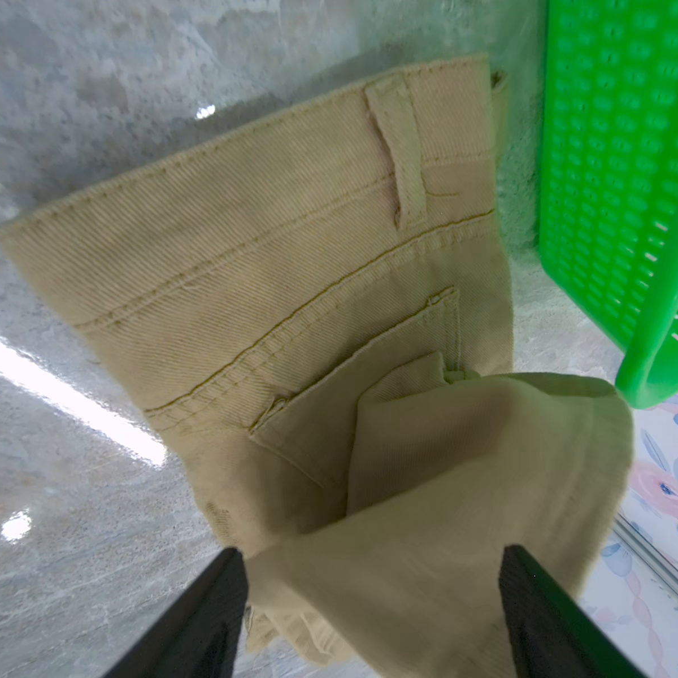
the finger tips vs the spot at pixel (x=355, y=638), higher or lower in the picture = Higher
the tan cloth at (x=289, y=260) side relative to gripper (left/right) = Left
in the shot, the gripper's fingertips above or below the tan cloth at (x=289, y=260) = Below
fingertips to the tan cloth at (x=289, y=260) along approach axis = 3.0 inches
